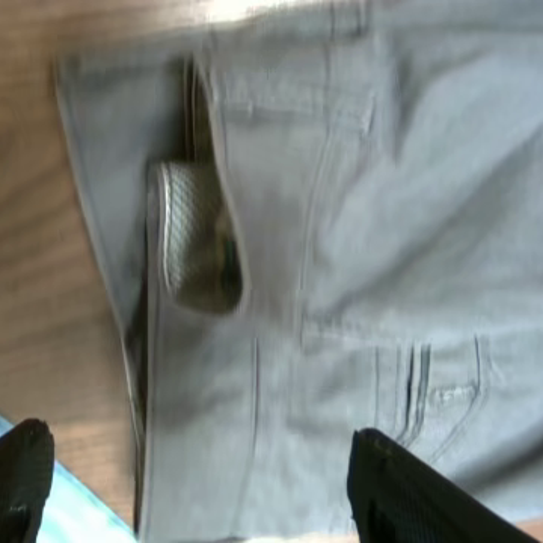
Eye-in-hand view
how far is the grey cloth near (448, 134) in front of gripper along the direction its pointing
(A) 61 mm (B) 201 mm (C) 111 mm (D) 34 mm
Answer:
C
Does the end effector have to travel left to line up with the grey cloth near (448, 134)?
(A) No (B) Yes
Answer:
A
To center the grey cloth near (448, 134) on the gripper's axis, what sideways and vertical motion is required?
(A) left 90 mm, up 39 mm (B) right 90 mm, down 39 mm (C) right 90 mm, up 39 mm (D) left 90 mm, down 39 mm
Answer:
C
